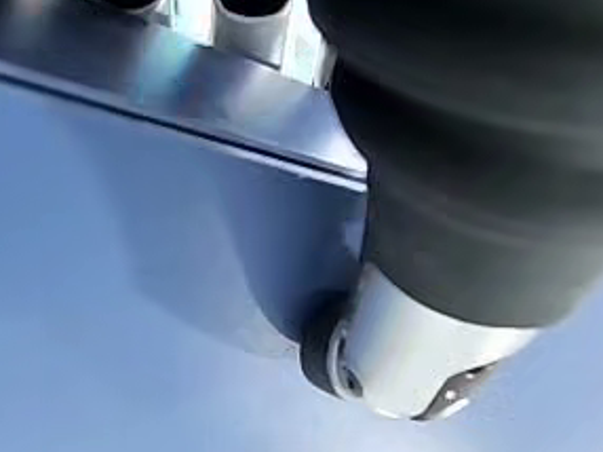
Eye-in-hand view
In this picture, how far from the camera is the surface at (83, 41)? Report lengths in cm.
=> Roughly 9.3 cm
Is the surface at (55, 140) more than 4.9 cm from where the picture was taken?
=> Yes
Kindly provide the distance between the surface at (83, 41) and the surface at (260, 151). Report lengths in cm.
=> Roughly 3.0 cm
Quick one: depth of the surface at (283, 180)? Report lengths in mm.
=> Roughly 101 mm
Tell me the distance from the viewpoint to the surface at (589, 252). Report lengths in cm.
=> Roughly 8.2 cm
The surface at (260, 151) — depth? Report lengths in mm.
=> Roughly 96 mm
